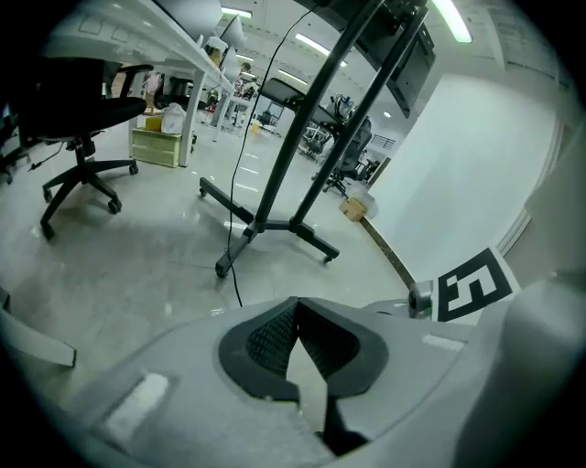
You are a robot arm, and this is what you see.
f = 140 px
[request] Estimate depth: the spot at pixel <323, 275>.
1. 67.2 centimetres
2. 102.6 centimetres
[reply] 1
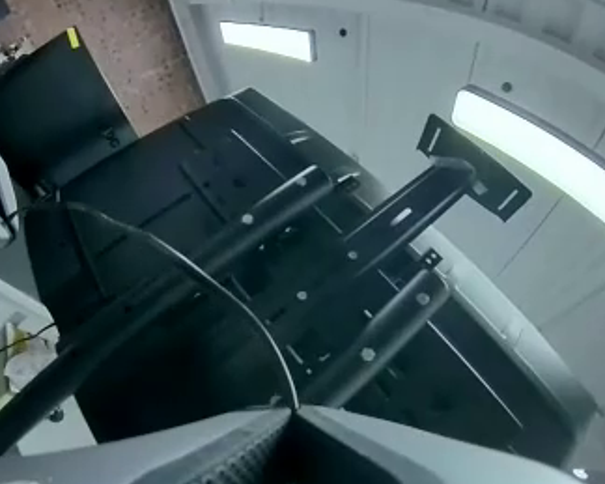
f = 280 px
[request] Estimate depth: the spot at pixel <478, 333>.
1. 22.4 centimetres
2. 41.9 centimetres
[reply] 2
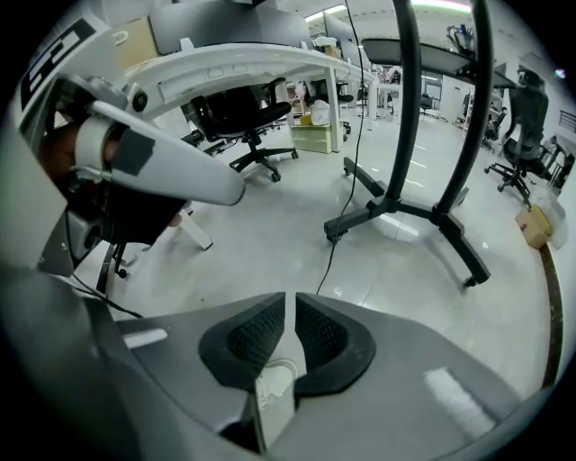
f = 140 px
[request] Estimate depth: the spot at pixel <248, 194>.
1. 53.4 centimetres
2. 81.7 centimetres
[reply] 2
